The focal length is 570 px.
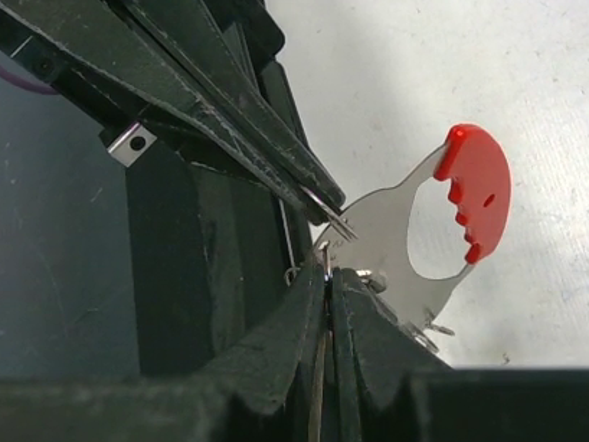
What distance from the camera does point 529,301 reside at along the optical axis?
33.7cm

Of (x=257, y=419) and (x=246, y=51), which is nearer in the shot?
(x=257, y=419)

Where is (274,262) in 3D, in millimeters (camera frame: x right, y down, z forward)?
(-14, 31, 422)

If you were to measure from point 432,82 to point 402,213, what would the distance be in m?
0.255

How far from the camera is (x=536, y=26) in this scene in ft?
1.259

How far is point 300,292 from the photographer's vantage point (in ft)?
0.397

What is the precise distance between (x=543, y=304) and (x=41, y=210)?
0.444m

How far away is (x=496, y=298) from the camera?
34.6 centimetres

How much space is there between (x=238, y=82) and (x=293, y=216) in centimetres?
27.2

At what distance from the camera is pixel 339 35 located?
0.455 meters

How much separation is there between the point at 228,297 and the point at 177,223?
0.081m

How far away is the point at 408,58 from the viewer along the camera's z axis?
0.421m

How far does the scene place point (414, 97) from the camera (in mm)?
410

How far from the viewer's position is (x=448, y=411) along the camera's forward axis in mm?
32

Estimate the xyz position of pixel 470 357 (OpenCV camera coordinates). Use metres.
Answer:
(0.108, 0.084, 0.343)

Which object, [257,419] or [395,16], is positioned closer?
[257,419]

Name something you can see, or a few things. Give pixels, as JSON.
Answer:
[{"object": "curved red band", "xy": [481, 185]}]

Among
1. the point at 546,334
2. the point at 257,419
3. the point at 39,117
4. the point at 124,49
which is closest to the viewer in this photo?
the point at 257,419
